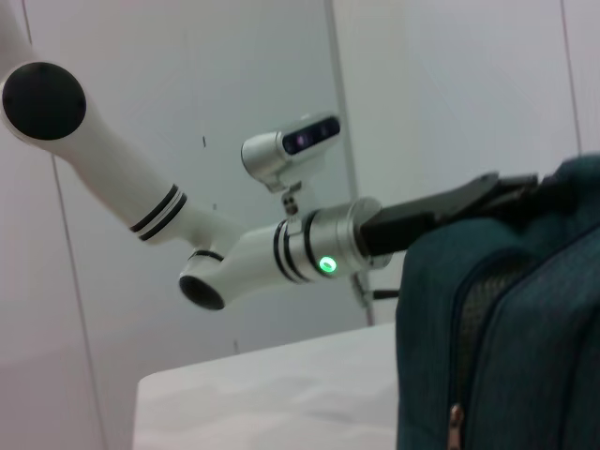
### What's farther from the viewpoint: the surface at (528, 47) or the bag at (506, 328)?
surface at (528, 47)

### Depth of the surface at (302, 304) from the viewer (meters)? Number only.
1.473

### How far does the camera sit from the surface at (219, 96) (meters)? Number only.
1.294

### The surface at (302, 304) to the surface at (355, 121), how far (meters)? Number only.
0.489

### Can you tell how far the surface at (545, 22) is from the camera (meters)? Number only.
0.705

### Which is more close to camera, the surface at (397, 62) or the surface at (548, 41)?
surface at (548, 41)

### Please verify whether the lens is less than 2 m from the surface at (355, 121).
Yes

